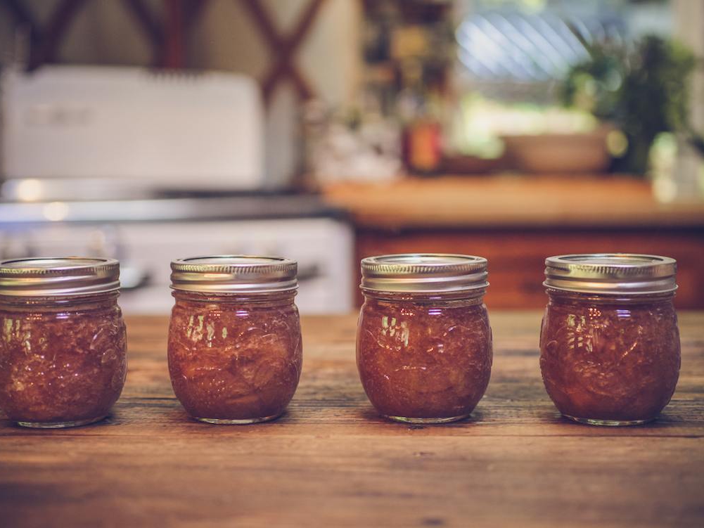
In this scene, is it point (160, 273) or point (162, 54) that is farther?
point (162, 54)

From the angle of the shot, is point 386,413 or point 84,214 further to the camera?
point 84,214

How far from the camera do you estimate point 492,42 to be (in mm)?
4567

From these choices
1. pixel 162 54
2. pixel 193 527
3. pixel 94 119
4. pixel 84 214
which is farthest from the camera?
pixel 162 54

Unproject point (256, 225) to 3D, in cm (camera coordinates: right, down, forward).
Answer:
(-19, -8, 172)

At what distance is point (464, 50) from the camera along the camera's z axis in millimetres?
4511

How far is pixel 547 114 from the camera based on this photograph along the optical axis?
4.56 metres

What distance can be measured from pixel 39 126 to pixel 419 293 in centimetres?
212

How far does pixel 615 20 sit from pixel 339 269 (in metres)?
3.08

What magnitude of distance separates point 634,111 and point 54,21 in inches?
95.1

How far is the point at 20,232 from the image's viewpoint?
5.24ft

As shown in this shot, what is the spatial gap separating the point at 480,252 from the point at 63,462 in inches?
60.2

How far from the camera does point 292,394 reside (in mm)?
543

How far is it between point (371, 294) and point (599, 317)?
138mm

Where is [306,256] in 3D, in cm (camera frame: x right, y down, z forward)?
(-9, -1, 175)

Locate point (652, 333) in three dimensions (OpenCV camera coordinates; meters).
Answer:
(0.18, 0.04, 0.51)

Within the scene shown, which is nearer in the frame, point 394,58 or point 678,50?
point 678,50

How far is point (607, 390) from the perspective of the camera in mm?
510

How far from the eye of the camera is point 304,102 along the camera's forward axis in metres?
3.81

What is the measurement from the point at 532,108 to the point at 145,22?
6.60ft

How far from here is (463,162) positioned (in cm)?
278

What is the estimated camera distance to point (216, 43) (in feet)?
12.5

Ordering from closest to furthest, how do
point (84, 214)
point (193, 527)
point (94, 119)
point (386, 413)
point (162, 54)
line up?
point (193, 527), point (386, 413), point (84, 214), point (94, 119), point (162, 54)
